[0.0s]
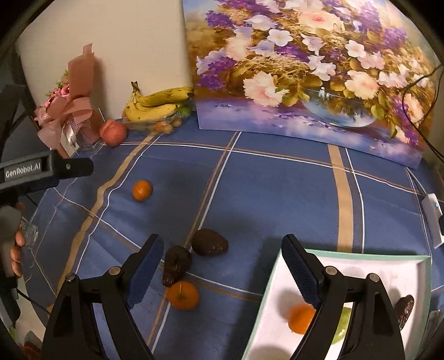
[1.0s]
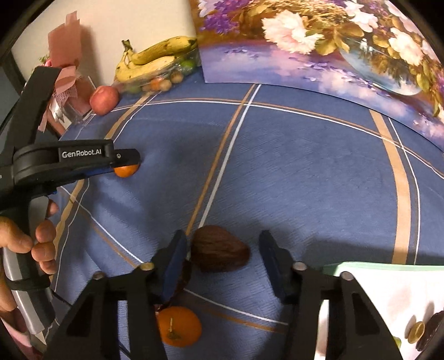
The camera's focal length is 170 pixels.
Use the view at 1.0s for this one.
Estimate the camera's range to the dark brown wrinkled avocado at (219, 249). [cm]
About 10.4 cm.
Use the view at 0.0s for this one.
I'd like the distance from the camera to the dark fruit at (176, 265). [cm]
About 17.8 cm.
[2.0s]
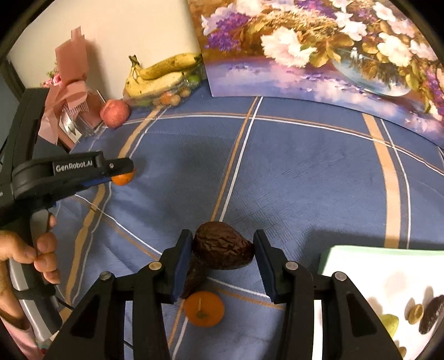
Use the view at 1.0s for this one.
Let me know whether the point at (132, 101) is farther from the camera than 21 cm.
Yes.
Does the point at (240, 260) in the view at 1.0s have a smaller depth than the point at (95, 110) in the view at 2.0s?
Yes.
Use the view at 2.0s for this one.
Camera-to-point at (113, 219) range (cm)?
About 21.7 cm.
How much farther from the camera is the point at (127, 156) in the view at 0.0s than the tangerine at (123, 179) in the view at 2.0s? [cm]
16.6 cm.
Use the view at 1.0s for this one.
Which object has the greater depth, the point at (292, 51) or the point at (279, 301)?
The point at (292, 51).
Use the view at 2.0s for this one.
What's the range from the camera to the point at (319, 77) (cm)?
About 19.4 cm.
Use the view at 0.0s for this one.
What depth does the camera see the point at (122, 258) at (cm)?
About 21.1 cm.
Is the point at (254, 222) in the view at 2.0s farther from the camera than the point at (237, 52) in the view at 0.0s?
No.
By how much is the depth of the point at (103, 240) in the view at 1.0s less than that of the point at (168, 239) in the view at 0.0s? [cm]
6.8 cm.
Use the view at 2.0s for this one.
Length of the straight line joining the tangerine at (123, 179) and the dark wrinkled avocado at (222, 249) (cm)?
About 16.9 cm.
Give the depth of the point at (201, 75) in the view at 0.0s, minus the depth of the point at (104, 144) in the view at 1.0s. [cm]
18.9 cm.
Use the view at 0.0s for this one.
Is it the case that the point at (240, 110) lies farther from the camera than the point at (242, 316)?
Yes.
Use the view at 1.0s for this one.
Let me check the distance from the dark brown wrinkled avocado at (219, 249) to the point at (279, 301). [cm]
About 6.4 cm.
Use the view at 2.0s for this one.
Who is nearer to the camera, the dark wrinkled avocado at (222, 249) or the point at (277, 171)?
The dark wrinkled avocado at (222, 249).
